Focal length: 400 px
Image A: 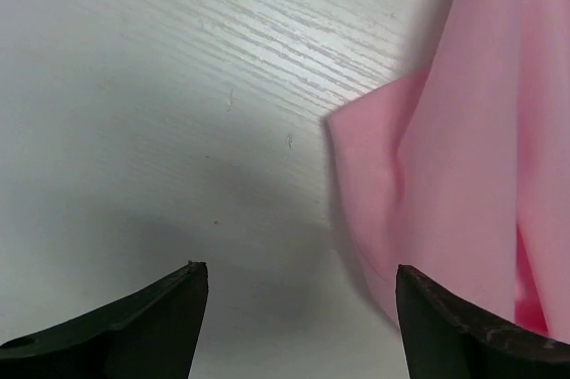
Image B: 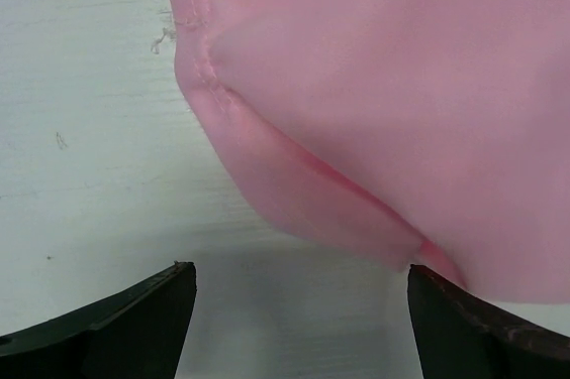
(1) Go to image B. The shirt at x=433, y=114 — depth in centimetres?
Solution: 14.6 cm
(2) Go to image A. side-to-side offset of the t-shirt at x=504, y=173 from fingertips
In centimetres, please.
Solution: right by 8.2 cm
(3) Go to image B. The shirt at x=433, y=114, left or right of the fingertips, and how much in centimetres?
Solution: right by 4.9 cm
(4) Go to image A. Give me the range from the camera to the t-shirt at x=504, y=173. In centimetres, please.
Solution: 16.1 cm
